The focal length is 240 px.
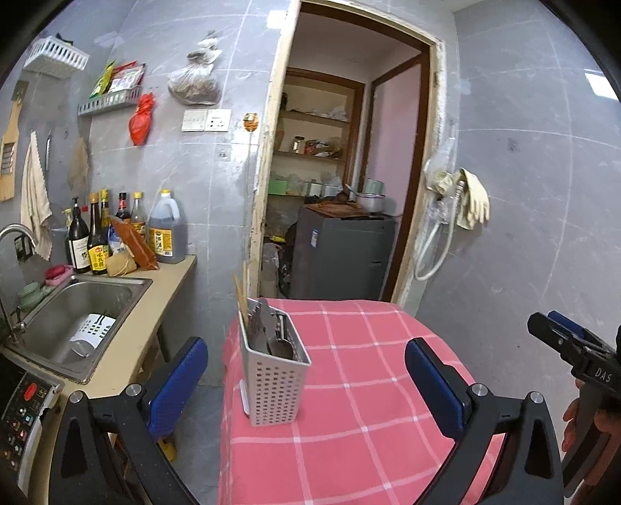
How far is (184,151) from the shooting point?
26.69 inches

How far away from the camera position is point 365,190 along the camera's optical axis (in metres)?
1.674

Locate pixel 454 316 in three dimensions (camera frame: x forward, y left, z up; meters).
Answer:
(0.888, -0.645, -0.202)

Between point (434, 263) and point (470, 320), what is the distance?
324mm

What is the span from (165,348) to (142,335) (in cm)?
69.6

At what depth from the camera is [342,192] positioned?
5.274 ft

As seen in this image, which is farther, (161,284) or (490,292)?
(490,292)

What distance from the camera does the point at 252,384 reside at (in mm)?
246

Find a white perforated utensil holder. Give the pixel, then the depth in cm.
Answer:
[274, 383], 25.7 cm

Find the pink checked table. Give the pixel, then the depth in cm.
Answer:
(369,389), 38.7 cm

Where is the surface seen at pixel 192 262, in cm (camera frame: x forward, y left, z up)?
(77.3, 40.1, 2.6)

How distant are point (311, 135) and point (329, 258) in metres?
1.320

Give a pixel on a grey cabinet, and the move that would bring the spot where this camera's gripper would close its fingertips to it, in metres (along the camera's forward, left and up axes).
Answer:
[342,253], offset (1.235, -0.203, 0.134)

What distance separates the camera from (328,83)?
5.452ft

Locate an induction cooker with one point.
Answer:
(23, 412)

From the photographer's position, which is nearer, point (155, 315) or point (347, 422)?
point (347, 422)

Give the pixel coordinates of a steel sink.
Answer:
(78, 315)

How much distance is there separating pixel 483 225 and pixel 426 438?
821 millimetres

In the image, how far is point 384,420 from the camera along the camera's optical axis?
316 millimetres

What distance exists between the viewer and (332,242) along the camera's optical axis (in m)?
1.325

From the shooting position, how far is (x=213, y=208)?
2.579 feet

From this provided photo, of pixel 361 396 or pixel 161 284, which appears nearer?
pixel 361 396
